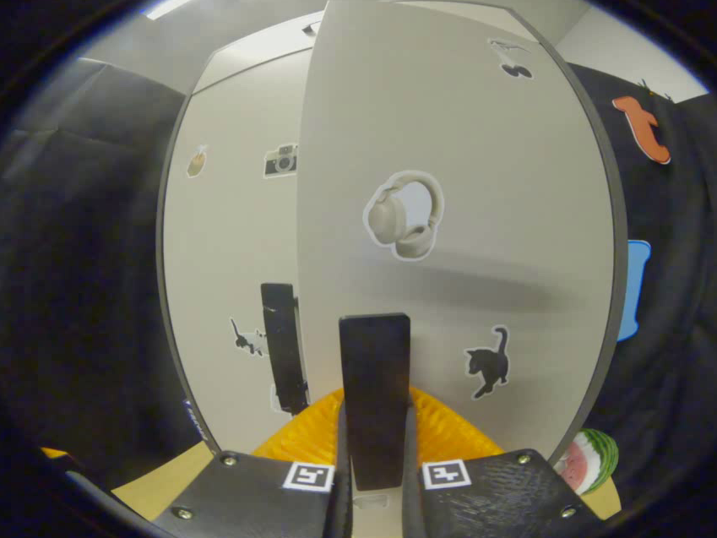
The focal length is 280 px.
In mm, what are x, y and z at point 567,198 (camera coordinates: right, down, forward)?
(172, -70, 169)

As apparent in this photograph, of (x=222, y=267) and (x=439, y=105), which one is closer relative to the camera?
(x=439, y=105)

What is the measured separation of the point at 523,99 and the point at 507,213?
0.422ft

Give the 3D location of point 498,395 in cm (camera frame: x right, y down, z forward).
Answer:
(11.7, 12.1, 18.3)

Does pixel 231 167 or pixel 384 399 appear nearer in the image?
pixel 384 399

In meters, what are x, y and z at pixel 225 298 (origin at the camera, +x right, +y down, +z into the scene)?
(-0.153, 0.036, 0.282)

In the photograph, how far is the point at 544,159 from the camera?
0.169 metres

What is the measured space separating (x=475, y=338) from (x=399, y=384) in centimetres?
8.6

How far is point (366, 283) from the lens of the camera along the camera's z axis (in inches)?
7.61

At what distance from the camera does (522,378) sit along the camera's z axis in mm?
181

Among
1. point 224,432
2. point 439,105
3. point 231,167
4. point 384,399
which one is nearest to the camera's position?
point 384,399

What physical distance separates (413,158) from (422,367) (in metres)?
0.179

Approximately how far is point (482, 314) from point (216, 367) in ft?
1.064

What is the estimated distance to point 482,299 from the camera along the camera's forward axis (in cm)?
18.3

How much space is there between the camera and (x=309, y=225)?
201mm

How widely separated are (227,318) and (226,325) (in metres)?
0.010

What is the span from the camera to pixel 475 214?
0.600ft

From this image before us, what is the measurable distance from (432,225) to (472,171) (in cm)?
6.0

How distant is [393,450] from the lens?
0.129m

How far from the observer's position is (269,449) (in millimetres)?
86

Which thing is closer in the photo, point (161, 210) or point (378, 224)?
point (378, 224)

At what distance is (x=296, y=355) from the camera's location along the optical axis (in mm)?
224

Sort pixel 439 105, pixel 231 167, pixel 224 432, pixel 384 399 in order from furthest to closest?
pixel 224 432 → pixel 231 167 → pixel 439 105 → pixel 384 399
